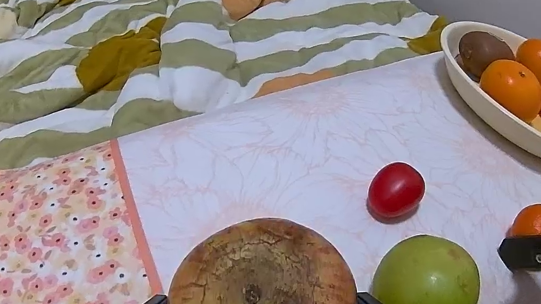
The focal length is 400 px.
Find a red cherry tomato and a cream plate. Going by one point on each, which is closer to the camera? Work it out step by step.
Red cherry tomato: at (397, 187), depth: about 21.5 cm
Cream plate: at (501, 120), depth: about 25.9 cm
Depths: 21.5 < 25.9
Closer: red cherry tomato
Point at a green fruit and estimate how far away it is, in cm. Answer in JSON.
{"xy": [427, 276], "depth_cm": 15.7}
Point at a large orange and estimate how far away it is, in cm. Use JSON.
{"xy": [507, 79], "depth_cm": 26.0}
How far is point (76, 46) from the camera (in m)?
0.655
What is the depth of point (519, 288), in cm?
20.2
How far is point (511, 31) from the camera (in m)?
0.750
